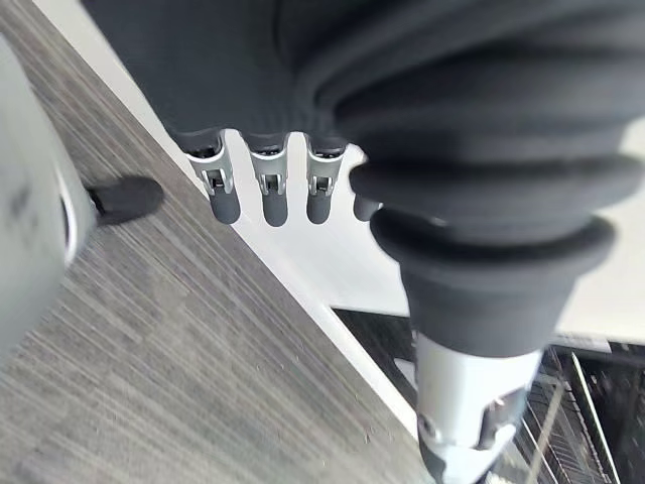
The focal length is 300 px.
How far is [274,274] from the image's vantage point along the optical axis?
27.47 inches

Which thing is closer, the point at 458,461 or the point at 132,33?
the point at 132,33

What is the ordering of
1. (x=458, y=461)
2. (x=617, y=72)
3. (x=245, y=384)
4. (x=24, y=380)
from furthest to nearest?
(x=245, y=384) > (x=24, y=380) > (x=458, y=461) > (x=617, y=72)

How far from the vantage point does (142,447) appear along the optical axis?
21.03 inches

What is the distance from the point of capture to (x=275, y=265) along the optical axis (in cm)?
70.1

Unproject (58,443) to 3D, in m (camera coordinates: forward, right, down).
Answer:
(0.466, -0.423, 0.303)

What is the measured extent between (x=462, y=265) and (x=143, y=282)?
60.6cm

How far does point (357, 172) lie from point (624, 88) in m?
0.044

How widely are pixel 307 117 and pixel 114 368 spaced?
619mm

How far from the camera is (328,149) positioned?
13.1 centimetres

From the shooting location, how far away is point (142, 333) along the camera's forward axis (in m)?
0.541

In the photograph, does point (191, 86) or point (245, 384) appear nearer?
point (191, 86)

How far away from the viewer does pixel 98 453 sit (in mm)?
496

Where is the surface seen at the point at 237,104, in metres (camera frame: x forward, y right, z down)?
(0.074, -0.023, -0.035)

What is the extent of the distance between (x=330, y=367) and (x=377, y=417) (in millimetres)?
249

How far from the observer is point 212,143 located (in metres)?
0.116

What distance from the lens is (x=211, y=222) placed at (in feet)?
2.027

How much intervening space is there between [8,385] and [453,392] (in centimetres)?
63.8

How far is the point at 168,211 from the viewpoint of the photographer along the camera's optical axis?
572mm

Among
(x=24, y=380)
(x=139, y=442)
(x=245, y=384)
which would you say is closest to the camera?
(x=24, y=380)

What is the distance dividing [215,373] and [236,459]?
0.624ft

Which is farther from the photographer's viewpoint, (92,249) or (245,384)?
(245,384)

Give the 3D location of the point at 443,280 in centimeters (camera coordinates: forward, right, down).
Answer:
(6.1, 2.3, 0.6)
